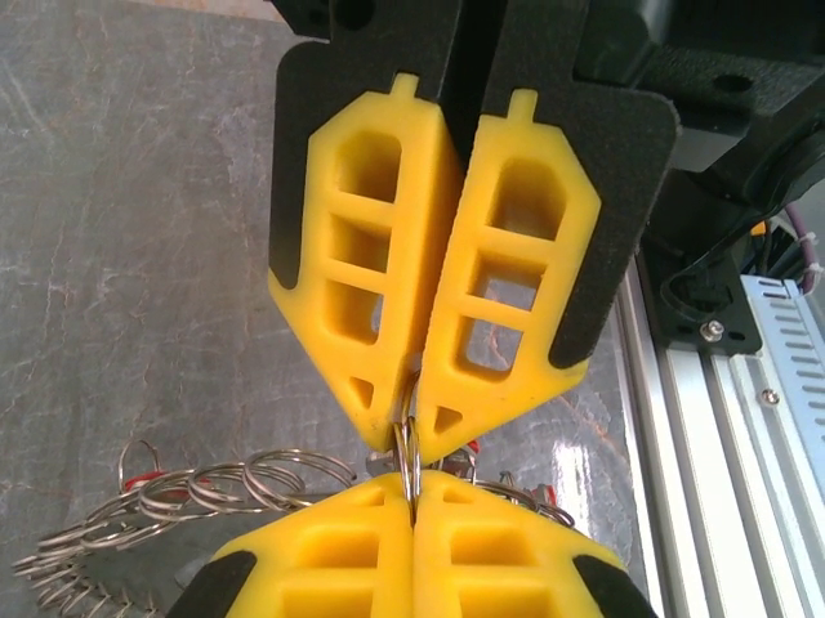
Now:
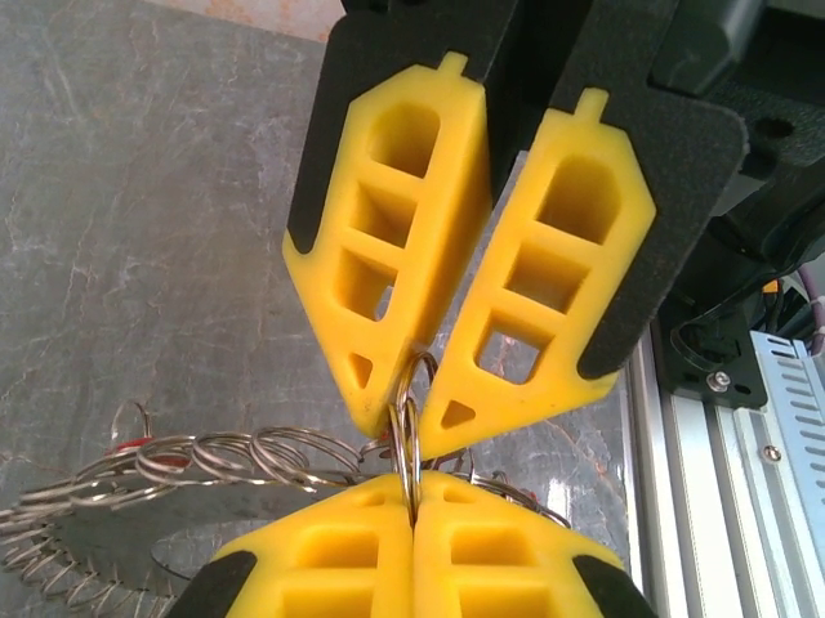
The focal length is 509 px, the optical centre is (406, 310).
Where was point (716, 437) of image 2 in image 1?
[713, 385]
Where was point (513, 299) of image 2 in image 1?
[478, 303]
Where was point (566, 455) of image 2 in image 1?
[566, 421]
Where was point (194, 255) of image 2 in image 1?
[171, 259]
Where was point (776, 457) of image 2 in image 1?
[774, 400]
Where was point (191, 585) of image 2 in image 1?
on the gripper
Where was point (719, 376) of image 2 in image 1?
[713, 325]
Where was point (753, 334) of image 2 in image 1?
[743, 278]
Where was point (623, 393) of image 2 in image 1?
[618, 353]
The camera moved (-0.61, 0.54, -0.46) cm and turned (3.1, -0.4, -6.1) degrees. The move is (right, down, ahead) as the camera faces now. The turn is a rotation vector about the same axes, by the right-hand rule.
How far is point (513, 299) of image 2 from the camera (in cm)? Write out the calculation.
Match in image 1: (478, 303)
Lens distortion: small
Corrected for the turn = (478, 303) rotated by (-3.1, 0.4, 6.1) degrees = (481, 338)
Parallax in y = 338 - 299 = 39 px
Pixels from centre = 338 - 310 = 28 px
Depth = (focal length × move down - pixels from centre × move ahead) / parallax = (509 × 0.54 - 28 × (-0.46)) / 39 = (274.86 - (-12.88)) / 39 = 287.74 / 39 = 7.4 cm
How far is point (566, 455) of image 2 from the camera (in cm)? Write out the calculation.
Match in image 1: (566, 421)
Lens distortion: small
Corrected for the turn = (566, 421) rotated by (-3.1, 0.4, 6.1) degrees = (558, 467)
Parallax in y = 467 - 455 = 12 px
Pixels from centre = 467 - 310 = 157 px
Depth = (focal length × move down - pixels from centre × move ahead) / parallax = (509 × 0.54 - 157 × (-0.46)) / 12 = (274.86 - (-72.22)) / 12 = 347.08 / 12 = 28.9 cm
